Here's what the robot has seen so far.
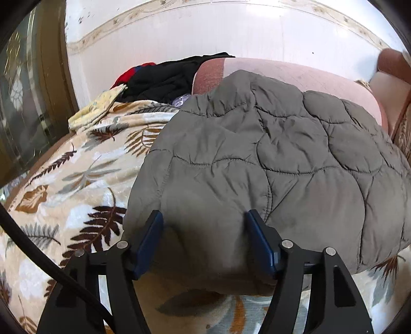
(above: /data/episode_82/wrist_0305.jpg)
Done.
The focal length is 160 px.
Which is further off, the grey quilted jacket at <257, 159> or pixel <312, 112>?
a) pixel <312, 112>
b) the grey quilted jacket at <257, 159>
a) pixel <312, 112>
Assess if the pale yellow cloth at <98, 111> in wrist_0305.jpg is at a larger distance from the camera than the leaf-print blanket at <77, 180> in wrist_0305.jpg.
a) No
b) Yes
b) Yes
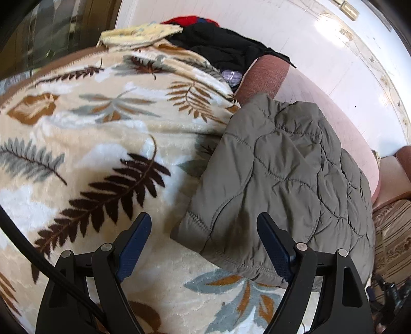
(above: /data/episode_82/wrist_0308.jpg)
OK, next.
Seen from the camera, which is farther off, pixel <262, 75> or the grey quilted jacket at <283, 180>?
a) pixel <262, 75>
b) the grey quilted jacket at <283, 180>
a) pixel <262, 75>
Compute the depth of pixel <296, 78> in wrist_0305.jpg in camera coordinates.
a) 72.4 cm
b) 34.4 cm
b) 34.4 cm
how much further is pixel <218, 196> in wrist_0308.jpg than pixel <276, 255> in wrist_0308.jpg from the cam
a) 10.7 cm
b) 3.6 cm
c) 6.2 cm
c) 6.2 cm
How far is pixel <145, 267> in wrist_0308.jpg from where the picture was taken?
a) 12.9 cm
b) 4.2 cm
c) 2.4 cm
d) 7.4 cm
a) 12.9 cm
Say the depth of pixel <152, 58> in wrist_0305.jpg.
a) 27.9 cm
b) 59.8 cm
b) 59.8 cm
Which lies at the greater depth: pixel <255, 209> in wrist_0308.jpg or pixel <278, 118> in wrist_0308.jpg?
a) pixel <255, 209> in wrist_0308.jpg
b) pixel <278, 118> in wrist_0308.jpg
b) pixel <278, 118> in wrist_0308.jpg
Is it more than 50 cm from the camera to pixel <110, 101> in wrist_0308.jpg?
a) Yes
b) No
b) No
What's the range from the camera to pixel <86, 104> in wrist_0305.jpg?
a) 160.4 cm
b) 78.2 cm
b) 78.2 cm
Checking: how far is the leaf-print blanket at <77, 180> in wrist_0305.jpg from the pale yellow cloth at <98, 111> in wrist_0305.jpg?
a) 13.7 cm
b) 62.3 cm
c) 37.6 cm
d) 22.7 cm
c) 37.6 cm
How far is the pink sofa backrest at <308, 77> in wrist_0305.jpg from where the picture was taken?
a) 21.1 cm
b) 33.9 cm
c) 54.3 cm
b) 33.9 cm
